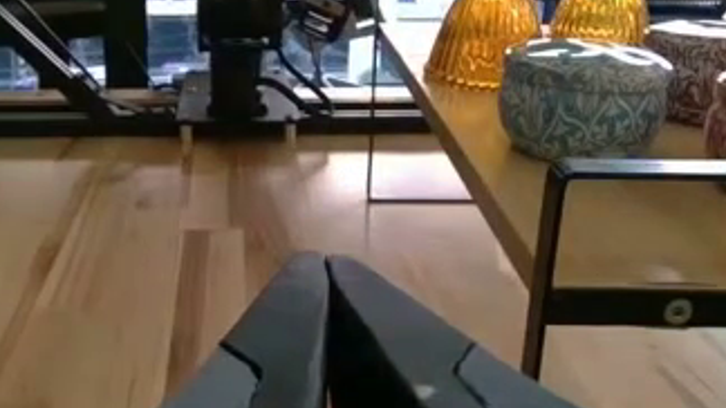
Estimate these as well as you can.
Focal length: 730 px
Estimate the real-world distance between the surface at (104, 32) and the surface at (460, 288). -> Around 90.1 centimetres
Estimate the real-world distance between the surface at (695, 391) and the surface at (240, 350). -> Around 39.3 centimetres
Estimate the real-world distance between the surface at (646, 375) and the surface at (473, 312). -> Around 9.9 centimetres
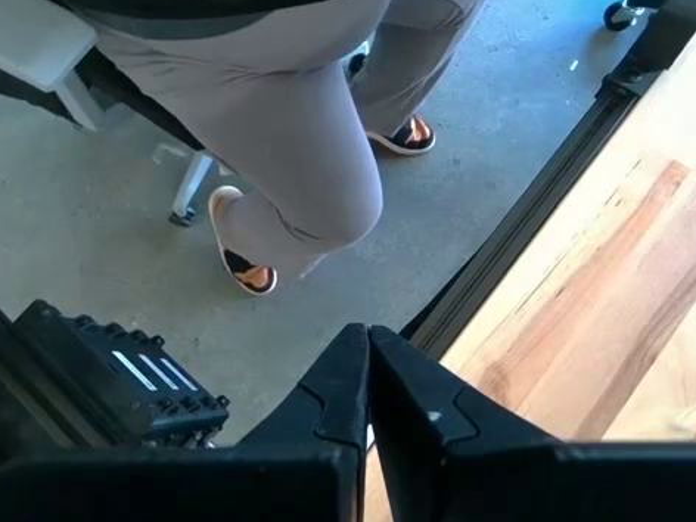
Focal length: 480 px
Estimate the real-world distance between the surface at (454, 288) and the surface at (590, 412). -> Around 10.2 centimetres
Estimate the real-world distance between the surface at (558, 199) and the surface at (199, 199). -> Around 106.3 centimetres
Estimate the real-world distance between the surface at (80, 236) and the surface at (52, 193). -> Around 16.3 centimetres
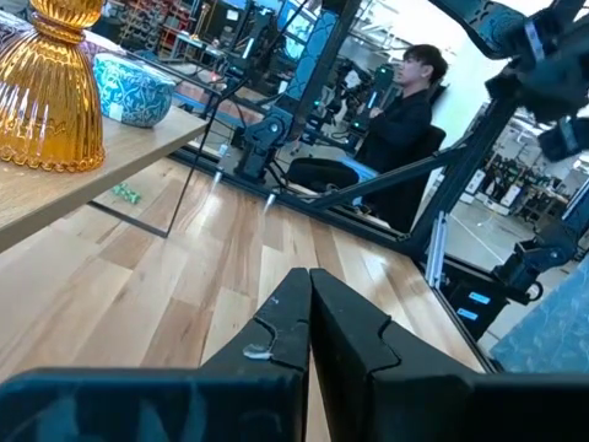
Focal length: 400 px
Estimate the real-world distance between the surface at (578, 20) and the surface at (335, 231). -> Around 47.6 centimetres
Estimate the real-world distance between the surface at (145, 201) and the surface at (149, 300). -> Around 20.7 centimetres
Estimate the real-world distance between the surface at (81, 216) and the surface at (366, 419). -> Around 44.5 centimetres
